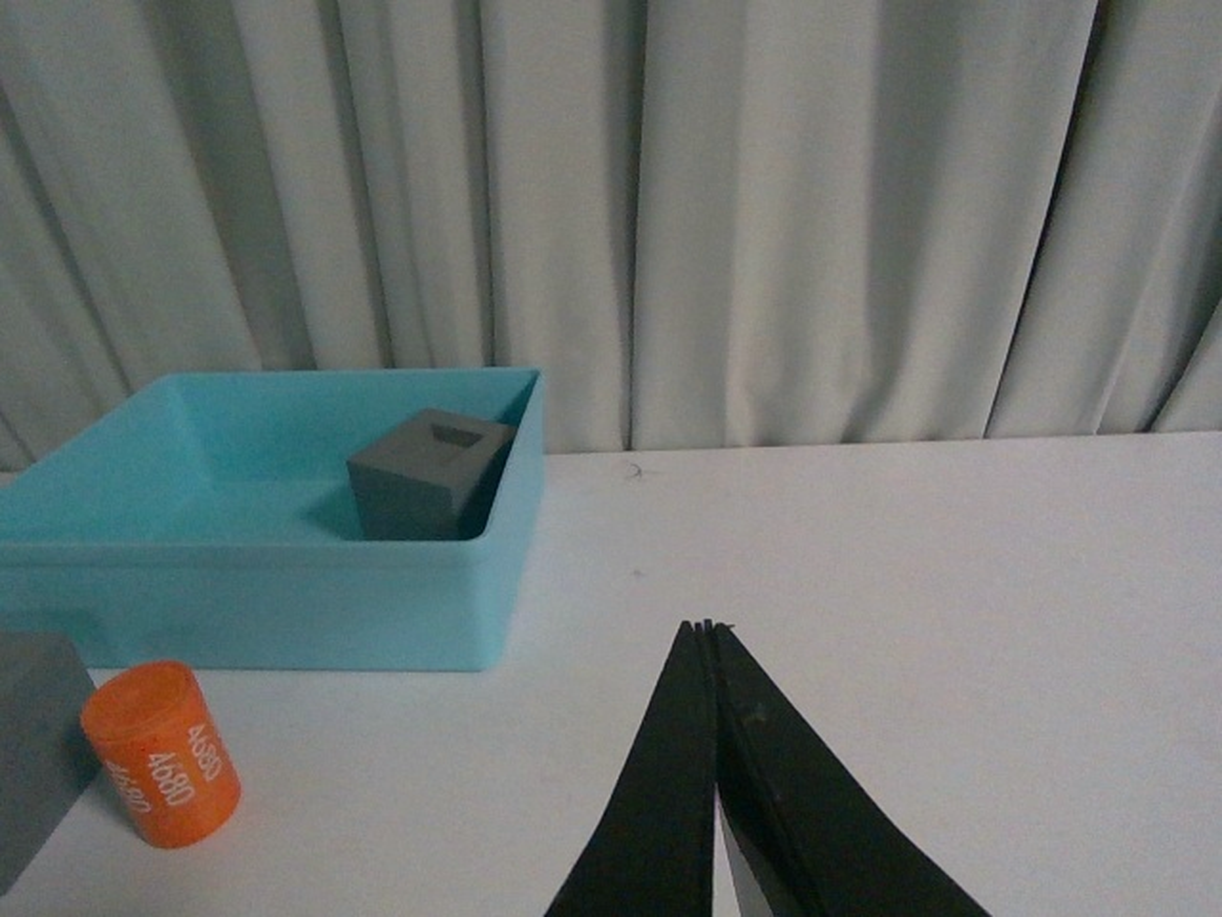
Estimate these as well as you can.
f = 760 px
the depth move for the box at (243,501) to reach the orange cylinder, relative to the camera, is closer
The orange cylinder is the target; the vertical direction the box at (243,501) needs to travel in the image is down.
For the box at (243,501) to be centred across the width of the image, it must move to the right.
